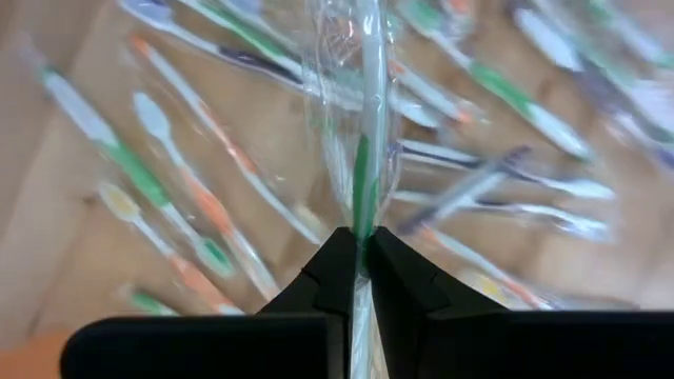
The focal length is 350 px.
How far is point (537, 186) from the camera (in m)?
0.26
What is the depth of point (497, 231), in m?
0.26
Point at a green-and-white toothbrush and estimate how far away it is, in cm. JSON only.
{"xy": [71, 101], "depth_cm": 22.3}
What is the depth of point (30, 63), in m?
0.22
